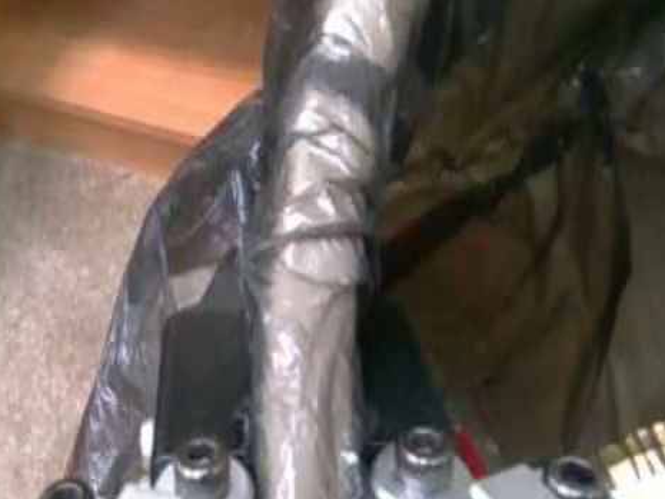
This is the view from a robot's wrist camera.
The 3D distance between point x=89, y=69 and point x=153, y=122 comes to 0.094 metres.
The camera sees point x=89, y=69 at a depth of 0.685 metres.
Point x=179, y=6 appears at a camera distance of 0.742 metres.
In this image, the depth of point x=83, y=273 is roughly 0.651 metres.
Along the camera's viewing axis, point x=106, y=259 is 0.658 metres out.
The range from the camera to point x=153, y=122 is 0.654 metres.
